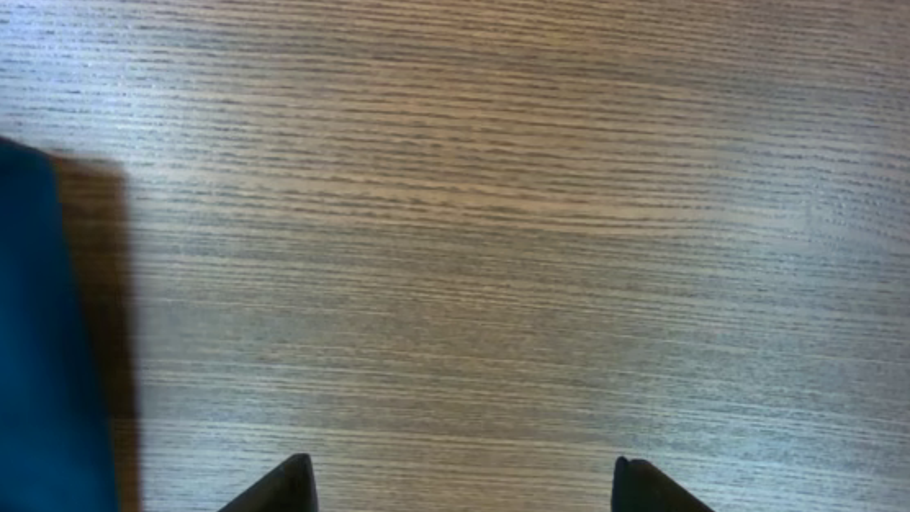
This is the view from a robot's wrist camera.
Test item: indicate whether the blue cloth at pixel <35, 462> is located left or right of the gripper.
left
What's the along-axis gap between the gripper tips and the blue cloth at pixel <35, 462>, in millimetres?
72
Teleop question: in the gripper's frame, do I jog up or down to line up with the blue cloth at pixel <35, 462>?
down
